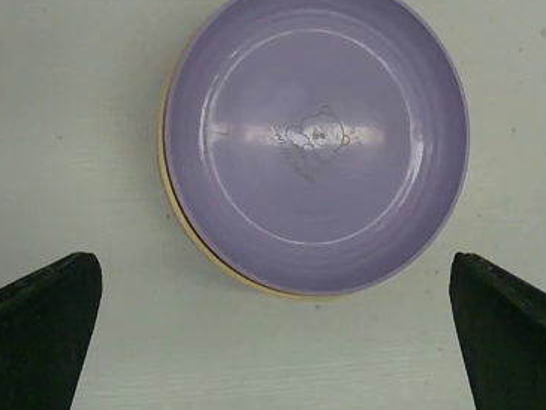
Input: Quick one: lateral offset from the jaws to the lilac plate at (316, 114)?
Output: Right: 2.0 centimetres
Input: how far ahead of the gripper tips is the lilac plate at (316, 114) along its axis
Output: Approx. 20.6 centimetres
